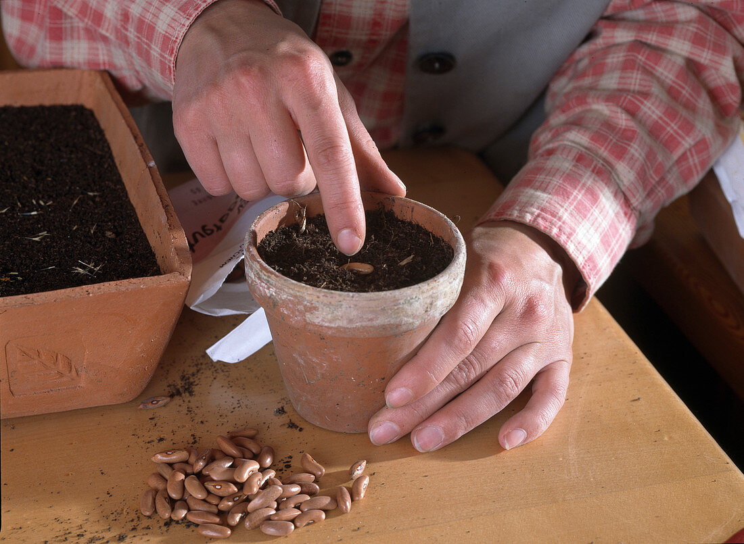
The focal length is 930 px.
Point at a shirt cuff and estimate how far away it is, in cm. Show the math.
Position in the image: (572, 213)
Opposite edges: (527, 163), (615, 263)
Size in the image = √((615 - 527)² + (263 - 163)²) = 133 px
Real size ≈ 8.3 cm
Distance = focal length · real size / size in the image = 930 · 8.3 / 133 = 58.0 cm
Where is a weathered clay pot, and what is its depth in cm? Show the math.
Position in the image: (348, 324)
Opposite edges: (295, 407), (419, 203)
Size in the image = √((419 - 295)² + (407 - 203)²) = 239 px
Real size ≈ 11.6 cm
Distance = focal length · real size / size in the image = 930 · 11.6 / 239 = 45.1 cm
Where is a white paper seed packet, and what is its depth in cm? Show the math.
Position in the image: (218, 261)
Opposite edges: (198, 180), (241, 359)
Size in the image = √((241 - 198)² + (359 - 180)²) = 184 px
Real size ≈ 11.3 cm
Distance = focal length · real size / size in the image = 930 · 11.3 / 184 = 57.1 cm
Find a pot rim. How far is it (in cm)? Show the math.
Position in the image: (354, 295)
Opposite edges: (246, 263), (463, 262)
Size in the image = √((463 - 246)² + (263 - 262)²) = 217 px
Real size ≈ 10.2 cm
Distance = focal length · real size / size in the image = 930 · 10.2 / 217 = 43.7 cm
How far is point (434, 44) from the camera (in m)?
0.646
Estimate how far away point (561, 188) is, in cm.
57.6
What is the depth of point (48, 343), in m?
0.462
